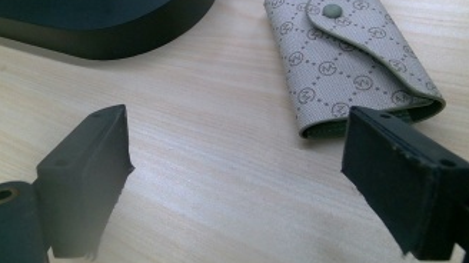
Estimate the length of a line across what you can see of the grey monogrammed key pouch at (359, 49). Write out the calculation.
Physical size: about 6.0 cm
Edges: (285, 70), (403, 37)
Size in pixels = sqrt((403 - 285)^2 + (70 - 37)^2) = 123 px
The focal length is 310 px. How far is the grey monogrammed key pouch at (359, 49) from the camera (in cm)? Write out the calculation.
Depth = focal length * physical size / size in pixels = 310 * 6.0 / 123 = 15.1 cm
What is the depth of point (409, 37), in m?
0.186
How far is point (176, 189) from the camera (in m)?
0.159
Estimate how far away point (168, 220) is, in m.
0.150
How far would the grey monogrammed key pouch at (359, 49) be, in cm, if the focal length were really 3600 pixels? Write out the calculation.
Depth = focal length * physical size / size in pixels = 3600 * 6.0 / 123 = 175.6 cm
